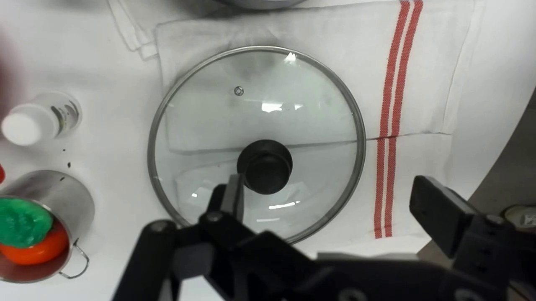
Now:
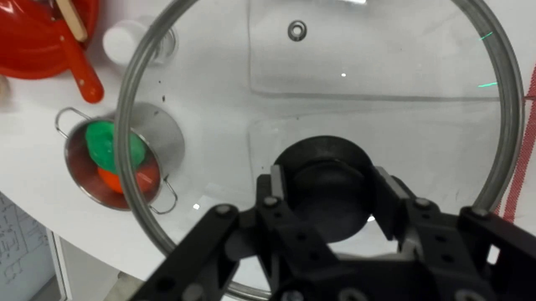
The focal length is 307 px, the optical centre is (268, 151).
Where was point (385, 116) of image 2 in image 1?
hidden
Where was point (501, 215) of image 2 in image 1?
[369, 229]
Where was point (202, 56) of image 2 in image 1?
[106, 124]
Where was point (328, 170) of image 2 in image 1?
moved
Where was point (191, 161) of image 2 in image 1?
[103, 220]
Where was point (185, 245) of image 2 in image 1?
on the gripper
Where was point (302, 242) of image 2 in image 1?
on the gripper
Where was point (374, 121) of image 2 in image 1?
hidden
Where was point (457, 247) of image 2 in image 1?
on the gripper
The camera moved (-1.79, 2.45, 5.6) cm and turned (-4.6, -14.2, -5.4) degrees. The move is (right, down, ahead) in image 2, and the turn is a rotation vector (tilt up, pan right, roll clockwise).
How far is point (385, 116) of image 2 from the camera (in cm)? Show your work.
Same point in image 1: hidden, so can't triangulate
Depth by eye ≈ 29.9 cm
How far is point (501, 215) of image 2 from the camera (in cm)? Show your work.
Same point in image 1: (369, 229)
Lens distortion: small
Without the rotation = (369, 229) rotated by (4.6, 14.2, 5.4) degrees = (452, 225)
Parallax in x = 452 − 501 = -49 px
Pixels from centre = 452 − 268 = 184 px
Depth = (focal length × move right − pixels from centre × move ahead) ÷ parallax = (307 × (-1.79) − 184 × 5.6) ÷ (-49) = (-549.53 − 1030.4) ÷ (-49) = -1579.93 ÷ (-49) = 32.2 cm
